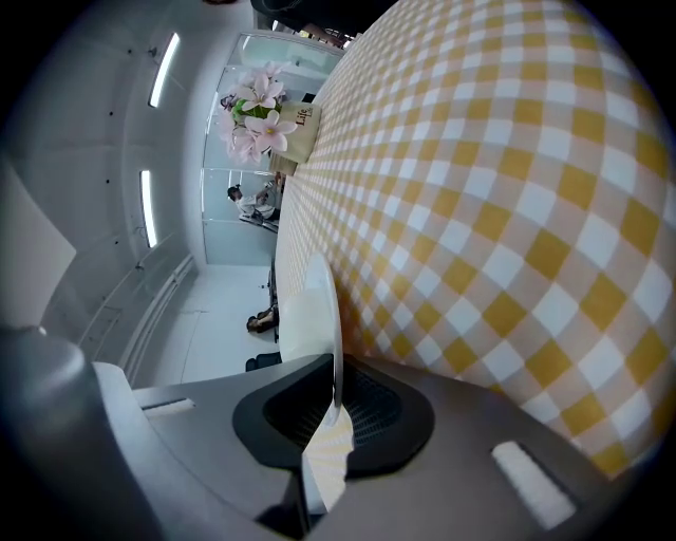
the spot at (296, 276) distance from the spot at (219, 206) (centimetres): 389.0
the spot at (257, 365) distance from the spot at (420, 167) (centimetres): 253.0
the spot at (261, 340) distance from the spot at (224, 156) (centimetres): 364.1
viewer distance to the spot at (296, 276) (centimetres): 32.9
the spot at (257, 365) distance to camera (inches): 73.9
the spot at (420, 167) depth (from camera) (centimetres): 6.7
